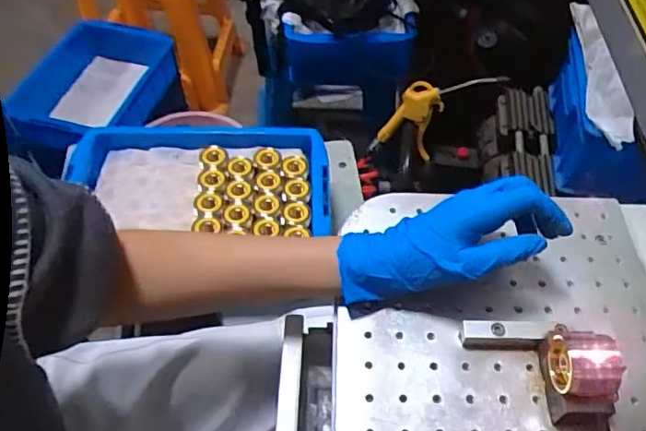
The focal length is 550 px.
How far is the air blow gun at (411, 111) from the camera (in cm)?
91.4
